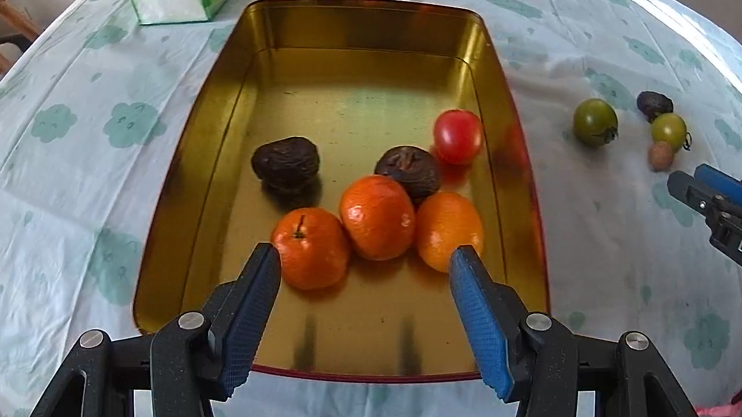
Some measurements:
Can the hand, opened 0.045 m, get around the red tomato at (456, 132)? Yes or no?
yes

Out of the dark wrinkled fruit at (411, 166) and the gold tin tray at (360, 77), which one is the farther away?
The farther one is the gold tin tray.

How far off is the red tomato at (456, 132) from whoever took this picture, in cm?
Depth: 20.4 cm.

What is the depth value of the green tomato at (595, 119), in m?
Its depth is about 0.216 m.

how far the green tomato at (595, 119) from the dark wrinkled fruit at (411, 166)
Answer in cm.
My estimate is 14.5 cm.

